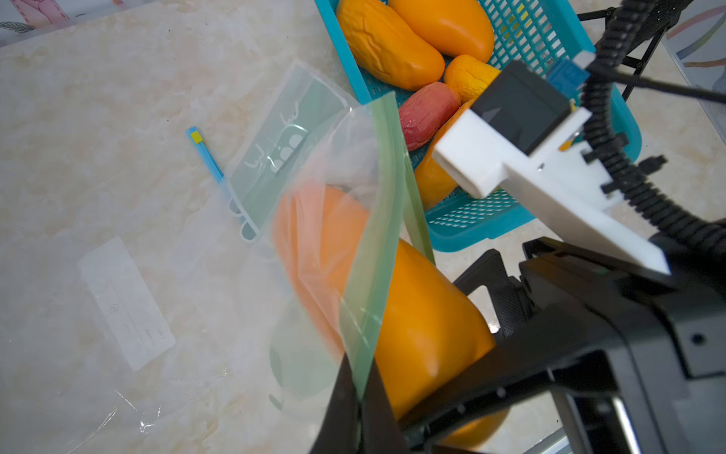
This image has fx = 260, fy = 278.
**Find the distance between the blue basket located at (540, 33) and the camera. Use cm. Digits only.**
29.6

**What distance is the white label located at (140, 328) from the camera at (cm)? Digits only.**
28.7

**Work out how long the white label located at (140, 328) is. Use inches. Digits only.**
5.4

